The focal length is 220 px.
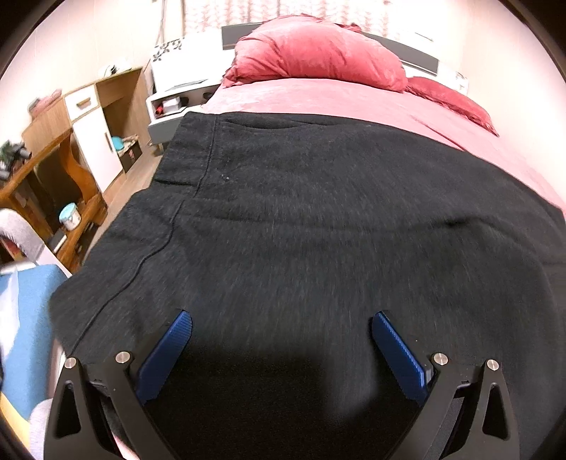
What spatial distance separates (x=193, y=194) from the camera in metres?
0.169

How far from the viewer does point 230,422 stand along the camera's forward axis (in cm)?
7.1

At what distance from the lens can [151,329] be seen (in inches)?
3.71

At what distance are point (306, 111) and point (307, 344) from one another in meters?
0.383

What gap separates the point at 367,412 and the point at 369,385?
14mm

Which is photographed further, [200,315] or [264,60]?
[264,60]

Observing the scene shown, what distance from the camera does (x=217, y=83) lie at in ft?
3.514

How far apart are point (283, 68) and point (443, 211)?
867 millimetres

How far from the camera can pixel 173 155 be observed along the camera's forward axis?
18.2 cm

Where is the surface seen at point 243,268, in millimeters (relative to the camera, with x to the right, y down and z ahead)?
(-22, 13, 122)

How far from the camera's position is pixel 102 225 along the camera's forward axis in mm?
858

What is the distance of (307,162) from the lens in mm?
186

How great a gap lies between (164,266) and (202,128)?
0.534 ft

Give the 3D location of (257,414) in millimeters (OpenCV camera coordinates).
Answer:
(-10, 74, 74)

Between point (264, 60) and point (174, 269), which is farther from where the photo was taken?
point (264, 60)

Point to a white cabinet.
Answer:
(88,127)

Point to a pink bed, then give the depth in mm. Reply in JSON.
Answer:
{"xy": [318, 96], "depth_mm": 445}

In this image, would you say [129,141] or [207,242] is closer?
[207,242]

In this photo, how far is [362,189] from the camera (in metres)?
0.163
